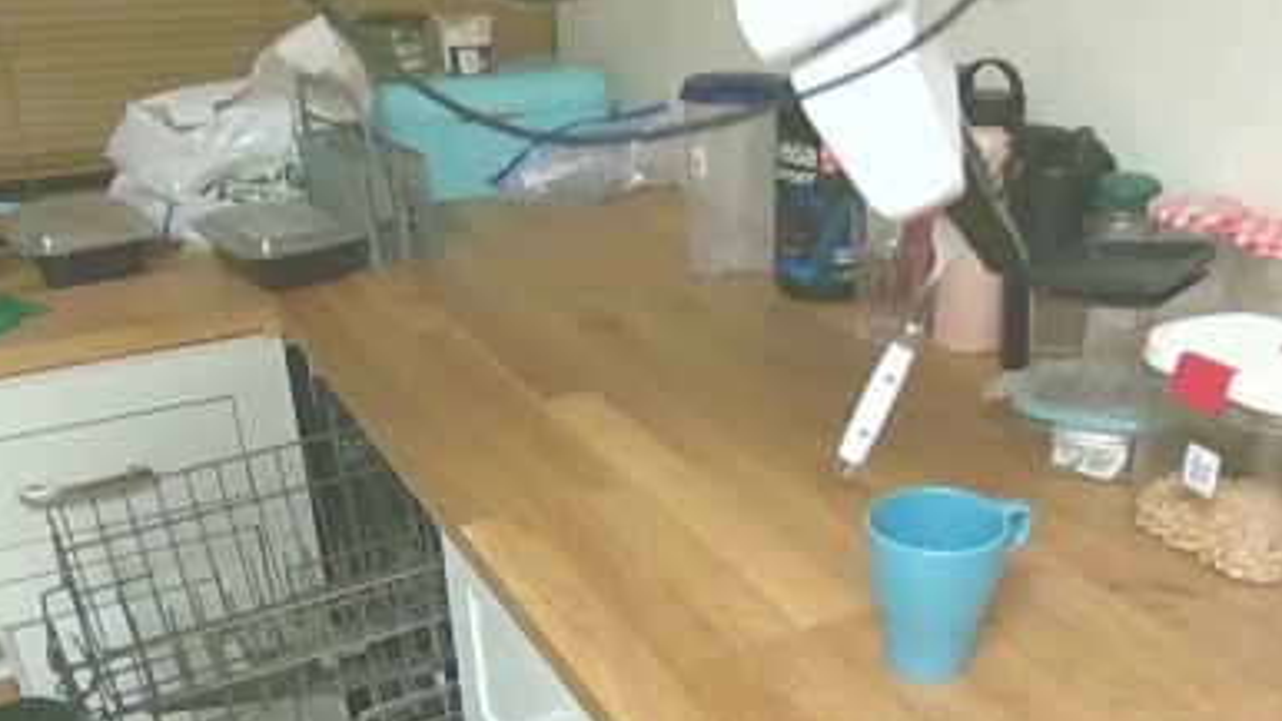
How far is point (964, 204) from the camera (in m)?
0.626
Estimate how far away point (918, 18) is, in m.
0.571
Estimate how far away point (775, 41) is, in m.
0.506
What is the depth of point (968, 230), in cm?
63.9
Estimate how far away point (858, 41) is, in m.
0.494
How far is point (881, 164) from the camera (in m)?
0.522
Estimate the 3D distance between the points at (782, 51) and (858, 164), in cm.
5.3
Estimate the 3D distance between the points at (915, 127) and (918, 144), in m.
0.007
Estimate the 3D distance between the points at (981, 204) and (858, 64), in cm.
14.8
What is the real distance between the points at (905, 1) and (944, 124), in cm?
5.8
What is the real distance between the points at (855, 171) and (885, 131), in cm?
2.0
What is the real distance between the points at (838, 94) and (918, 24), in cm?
8.8
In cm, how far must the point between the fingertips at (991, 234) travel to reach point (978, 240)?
1.1
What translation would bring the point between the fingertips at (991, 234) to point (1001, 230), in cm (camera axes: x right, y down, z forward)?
0.2, 0.1, -1.1
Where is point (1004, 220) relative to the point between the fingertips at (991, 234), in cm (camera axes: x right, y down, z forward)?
0.3, -0.3, -1.6
